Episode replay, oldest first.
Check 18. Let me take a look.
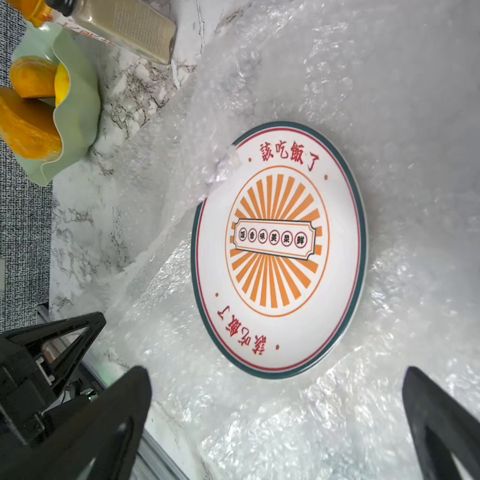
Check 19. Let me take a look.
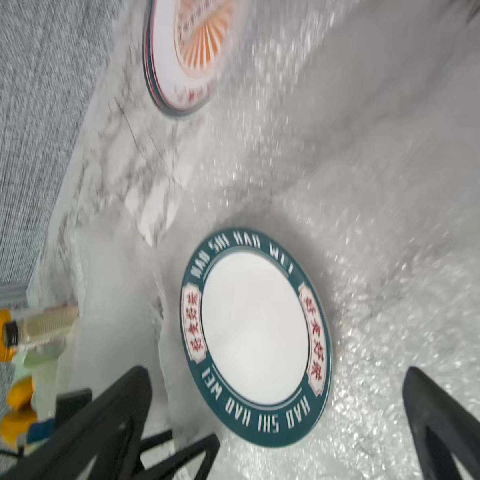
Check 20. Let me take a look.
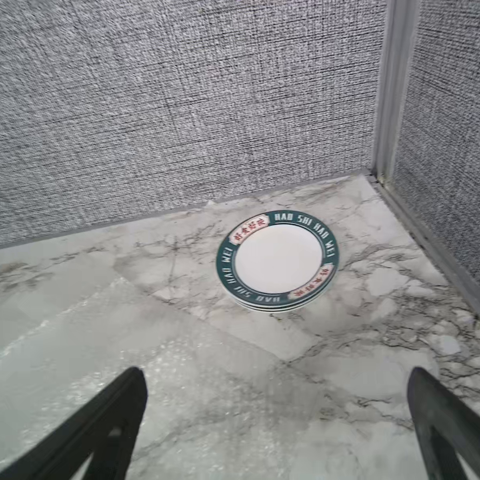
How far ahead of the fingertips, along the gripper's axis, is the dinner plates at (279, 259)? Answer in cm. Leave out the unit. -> 30.0
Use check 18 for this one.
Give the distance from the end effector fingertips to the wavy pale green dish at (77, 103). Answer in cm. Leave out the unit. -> 42.7
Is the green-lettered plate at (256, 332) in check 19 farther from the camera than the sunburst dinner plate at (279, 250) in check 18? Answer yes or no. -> yes
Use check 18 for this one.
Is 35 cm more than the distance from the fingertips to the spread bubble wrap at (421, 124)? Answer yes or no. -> yes
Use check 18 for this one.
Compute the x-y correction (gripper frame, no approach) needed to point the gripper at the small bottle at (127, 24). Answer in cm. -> 15.1 left; 14.3 up
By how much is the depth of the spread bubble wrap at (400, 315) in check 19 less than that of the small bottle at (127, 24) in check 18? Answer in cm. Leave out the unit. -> 8.5
